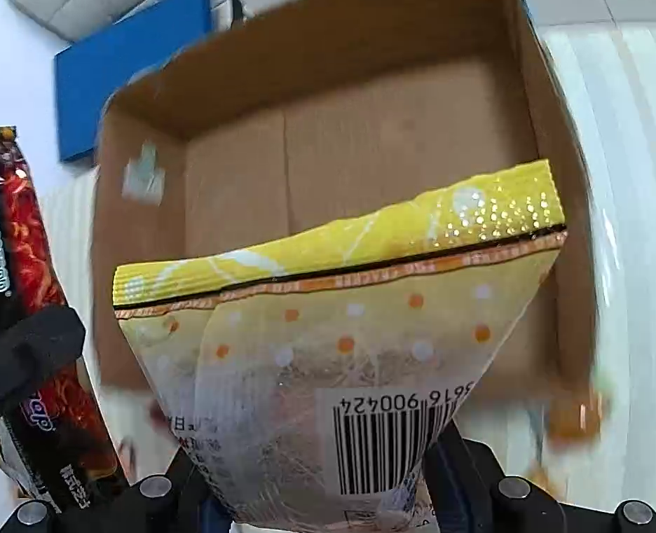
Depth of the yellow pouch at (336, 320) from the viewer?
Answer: approx. 0.067m
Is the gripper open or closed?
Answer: Closed around a bag
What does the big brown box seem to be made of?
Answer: It seems to be made of cardboard.
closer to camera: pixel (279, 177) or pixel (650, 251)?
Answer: pixel (650, 251)
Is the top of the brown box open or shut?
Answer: The top of the box is open.
